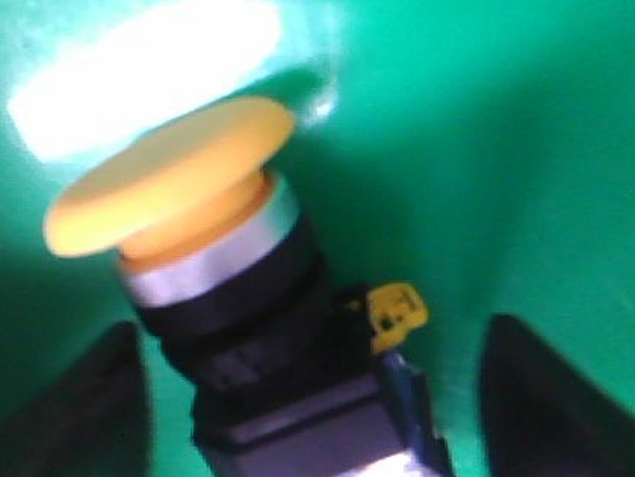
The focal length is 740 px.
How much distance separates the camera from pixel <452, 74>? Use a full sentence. The distance between the lens and pixel <452, 74> is 12.7cm.
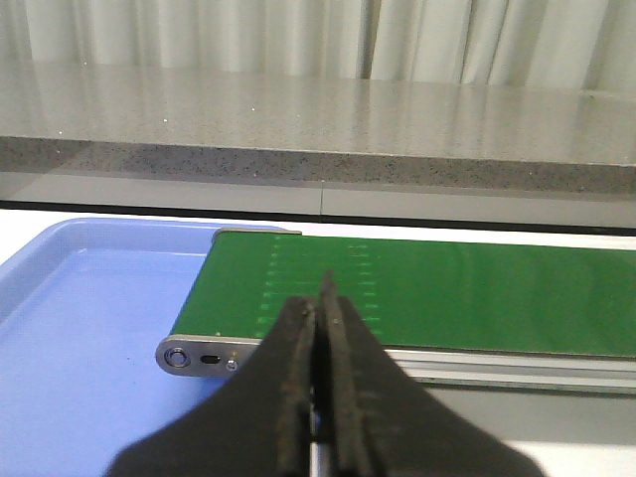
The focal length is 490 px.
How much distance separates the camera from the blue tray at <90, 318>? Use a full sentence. The distance between the lens and the blue tray at <90, 318> is 41.5cm.
